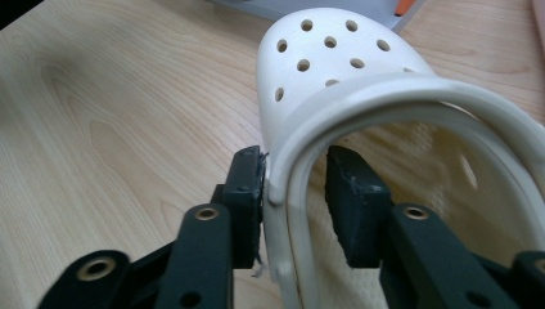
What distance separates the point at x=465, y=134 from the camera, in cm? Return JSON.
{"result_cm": 8.2}

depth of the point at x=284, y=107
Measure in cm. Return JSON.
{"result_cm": 11.0}

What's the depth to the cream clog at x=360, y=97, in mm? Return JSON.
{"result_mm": 76}

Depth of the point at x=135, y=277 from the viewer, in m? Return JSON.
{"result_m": 0.060}

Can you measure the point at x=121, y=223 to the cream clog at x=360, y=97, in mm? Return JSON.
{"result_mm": 191}

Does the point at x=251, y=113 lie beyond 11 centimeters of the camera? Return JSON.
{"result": true}

